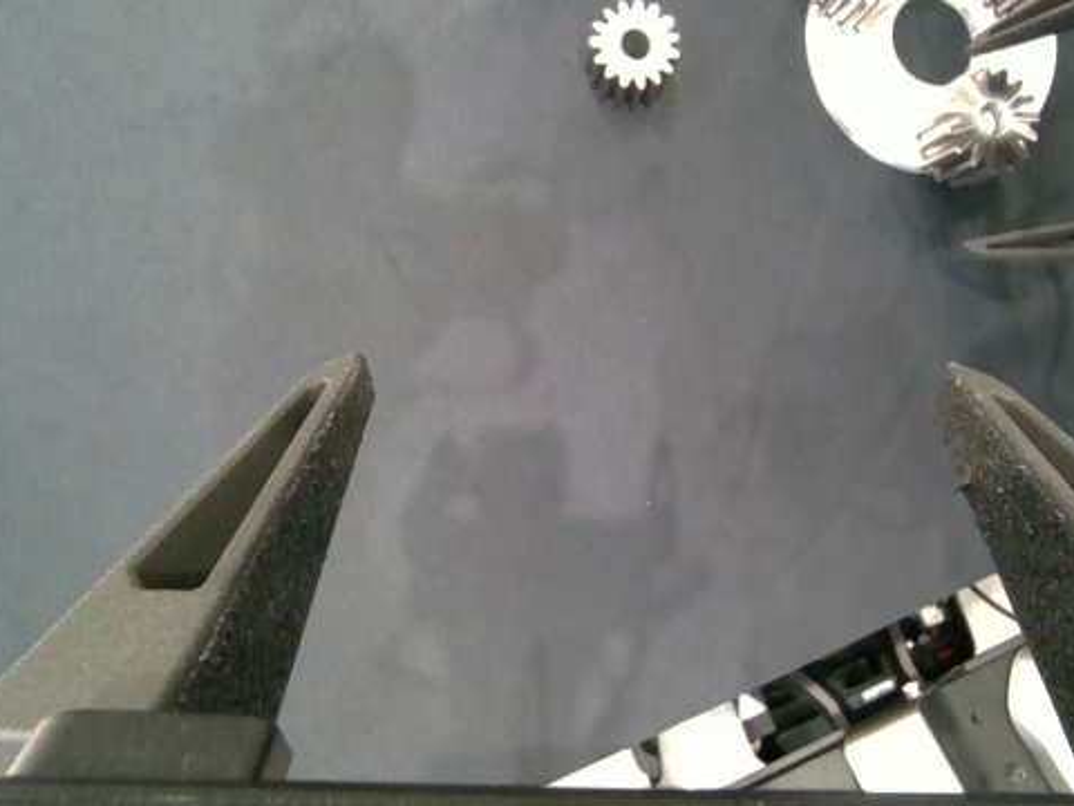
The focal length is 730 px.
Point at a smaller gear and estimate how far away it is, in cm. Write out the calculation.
Location: (634, 54)
Endpoints: (590, 49), (680, 57)
Span in the image = sqrt((680 - 590)^2 + (57 - 49)^2) = 90 px
True span ≈ 4.2 cm
Distance = focal length * true span / span in the image = 730 * 4.2 / 90 = 34.1 cm
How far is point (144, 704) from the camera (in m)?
0.064
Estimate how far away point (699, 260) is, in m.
0.369
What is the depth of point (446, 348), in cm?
35.2
